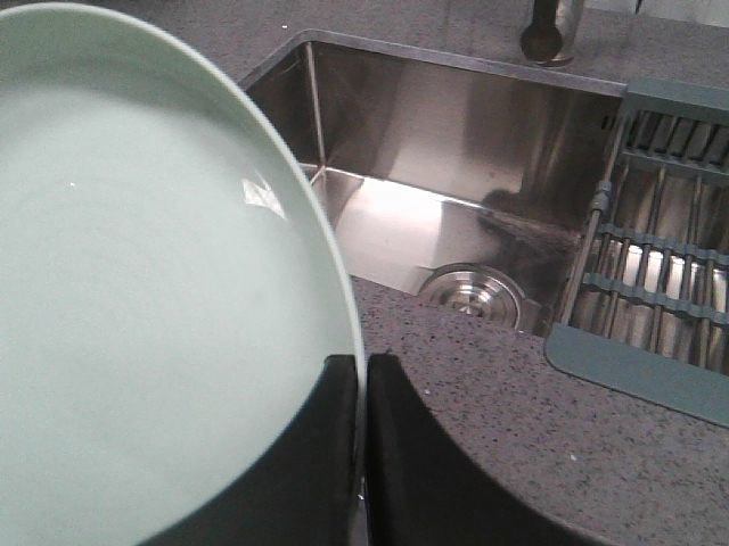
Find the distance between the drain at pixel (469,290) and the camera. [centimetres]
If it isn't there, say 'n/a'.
62.1
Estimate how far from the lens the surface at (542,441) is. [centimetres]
29.4
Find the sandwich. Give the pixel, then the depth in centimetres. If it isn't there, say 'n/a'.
n/a
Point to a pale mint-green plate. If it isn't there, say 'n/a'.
(149,286)
